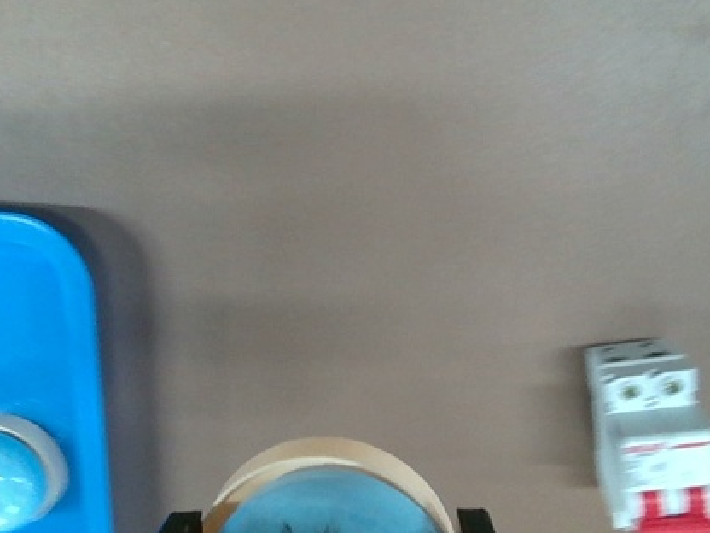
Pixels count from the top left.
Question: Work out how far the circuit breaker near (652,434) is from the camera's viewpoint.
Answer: 0.260 metres

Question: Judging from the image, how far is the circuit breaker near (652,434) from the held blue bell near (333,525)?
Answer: 0.179 metres

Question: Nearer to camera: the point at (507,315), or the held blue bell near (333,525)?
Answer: the held blue bell near (333,525)

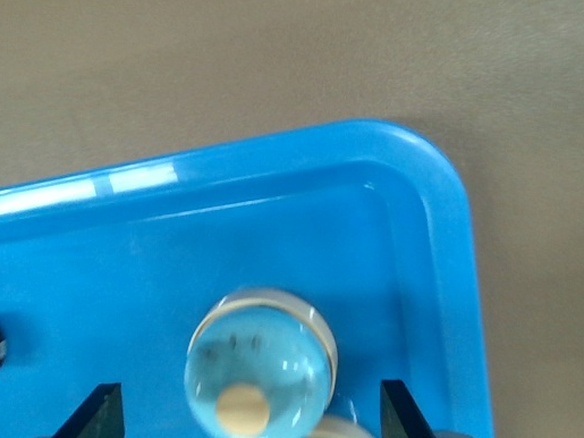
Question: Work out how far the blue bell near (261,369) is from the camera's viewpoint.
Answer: 0.160 metres

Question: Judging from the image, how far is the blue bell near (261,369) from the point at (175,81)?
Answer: 0.123 metres

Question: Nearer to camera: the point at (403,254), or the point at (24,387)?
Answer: the point at (403,254)

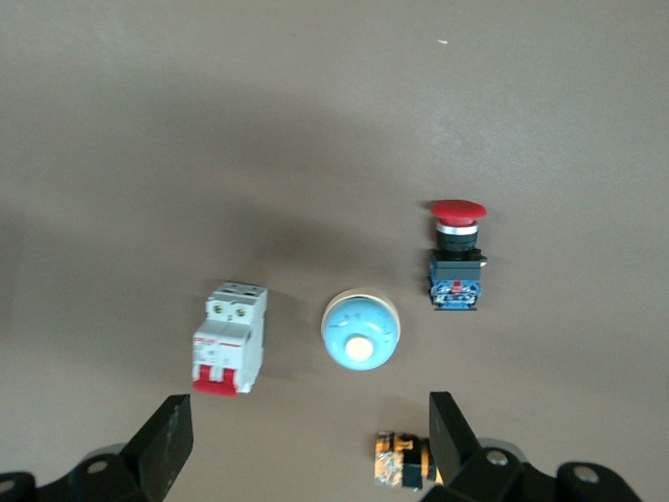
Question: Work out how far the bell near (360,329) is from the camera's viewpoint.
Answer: 0.304 metres

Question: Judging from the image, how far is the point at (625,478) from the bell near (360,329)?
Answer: 0.285 metres

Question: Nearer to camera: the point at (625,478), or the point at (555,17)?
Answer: the point at (555,17)

